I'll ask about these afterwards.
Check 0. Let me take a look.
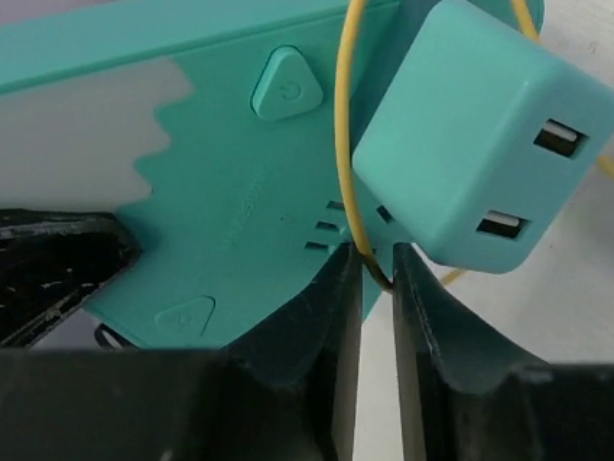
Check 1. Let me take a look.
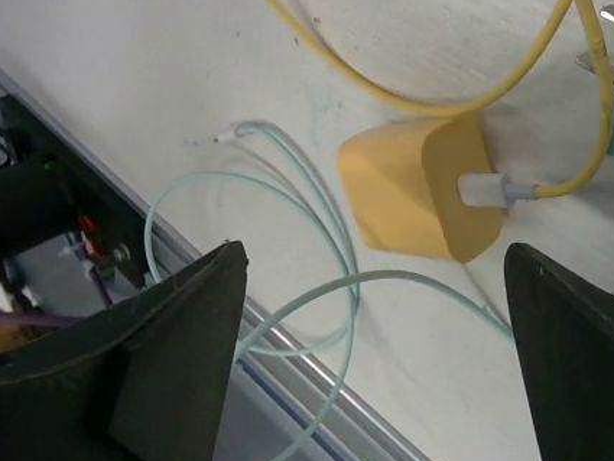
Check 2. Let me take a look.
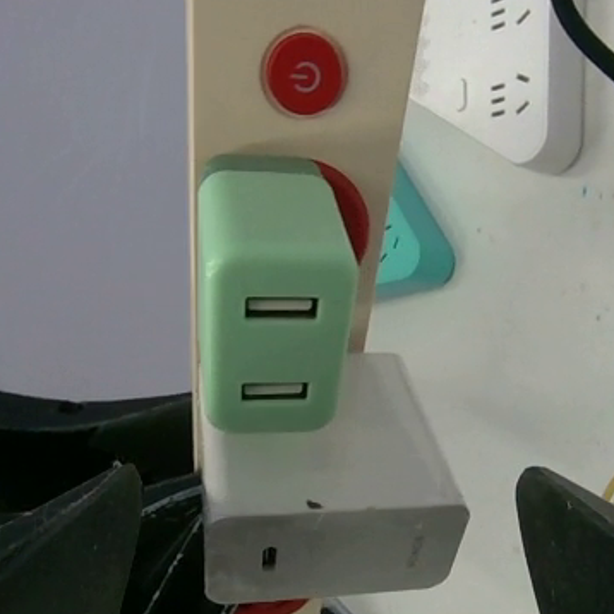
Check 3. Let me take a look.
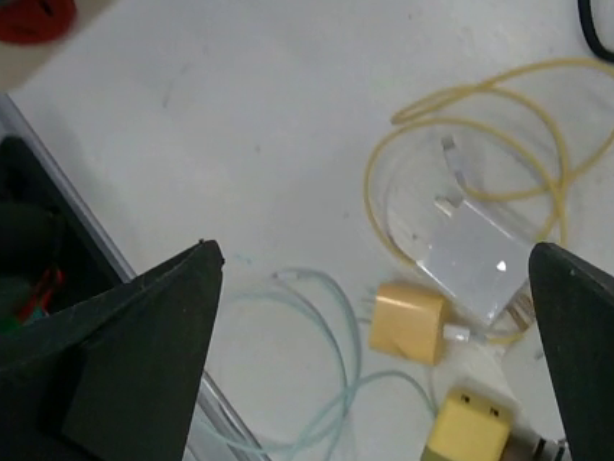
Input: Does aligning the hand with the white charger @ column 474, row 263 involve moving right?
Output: Yes
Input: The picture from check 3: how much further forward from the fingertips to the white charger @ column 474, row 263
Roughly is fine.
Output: About 0.09 m along the axis.
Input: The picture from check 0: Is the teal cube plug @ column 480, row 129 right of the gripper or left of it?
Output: The answer is right.
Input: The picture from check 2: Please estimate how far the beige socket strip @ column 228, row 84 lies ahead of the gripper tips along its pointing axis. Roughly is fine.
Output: 0.05 m forward.
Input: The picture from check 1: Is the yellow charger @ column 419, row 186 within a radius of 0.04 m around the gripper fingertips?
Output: Yes
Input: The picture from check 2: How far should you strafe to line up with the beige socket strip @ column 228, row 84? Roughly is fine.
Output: Looks like 0.02 m left.
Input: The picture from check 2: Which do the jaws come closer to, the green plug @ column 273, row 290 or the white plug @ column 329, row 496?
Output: The closer one is the white plug.
